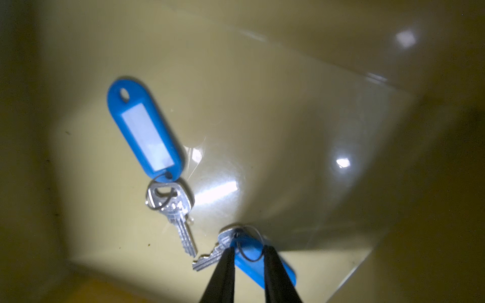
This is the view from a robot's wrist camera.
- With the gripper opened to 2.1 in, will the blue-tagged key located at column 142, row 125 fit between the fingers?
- Yes.
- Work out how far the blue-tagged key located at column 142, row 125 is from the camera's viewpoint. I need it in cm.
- 8.0 cm.
